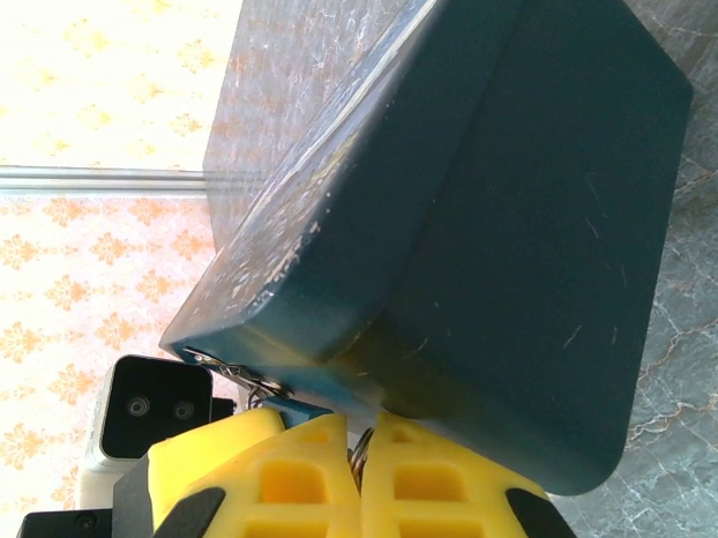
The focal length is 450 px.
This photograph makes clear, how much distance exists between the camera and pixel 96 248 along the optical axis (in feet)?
2.42

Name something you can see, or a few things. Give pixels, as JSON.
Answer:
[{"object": "small metal clip", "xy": [234, 368]}]

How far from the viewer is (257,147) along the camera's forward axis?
0.50 meters

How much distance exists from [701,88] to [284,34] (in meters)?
0.36

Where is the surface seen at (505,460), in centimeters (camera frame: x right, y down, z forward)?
(3.0, 3.9, 9.1)

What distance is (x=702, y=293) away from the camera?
132 mm

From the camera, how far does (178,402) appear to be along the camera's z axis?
19.2cm

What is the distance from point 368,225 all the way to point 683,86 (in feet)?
0.38

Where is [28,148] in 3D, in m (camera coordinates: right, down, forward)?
(-0.497, -0.181, 0.676)

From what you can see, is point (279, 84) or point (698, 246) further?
point (279, 84)

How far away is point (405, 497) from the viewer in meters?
0.07

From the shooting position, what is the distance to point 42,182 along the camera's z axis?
2.360ft

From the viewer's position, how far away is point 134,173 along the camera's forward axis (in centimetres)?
77.9

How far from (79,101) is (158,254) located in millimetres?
263

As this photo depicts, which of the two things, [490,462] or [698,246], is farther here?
[698,246]

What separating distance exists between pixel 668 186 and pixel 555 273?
5.5cm

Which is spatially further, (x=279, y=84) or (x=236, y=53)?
(x=236, y=53)

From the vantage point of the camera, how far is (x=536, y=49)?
0.09m
